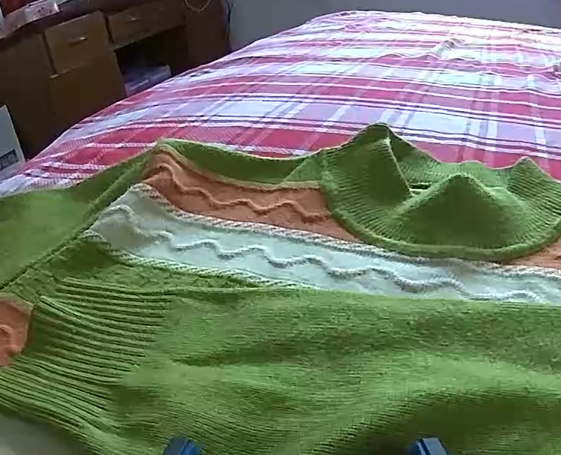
Operator: Compare the depth of the plaid bed at (523,82) and the green sweater at (372,353). Which is farther? Reply in plain English.
Robot: That's the plaid bed.
Operator: From the camera, how far is pixel (87,109)? Reply in plain English.
Robot: 151.4 cm from the camera.
Operator: Give me the depth of pixel (190,359). Reply in plain English.
Robot: Maybe 15.4 cm.
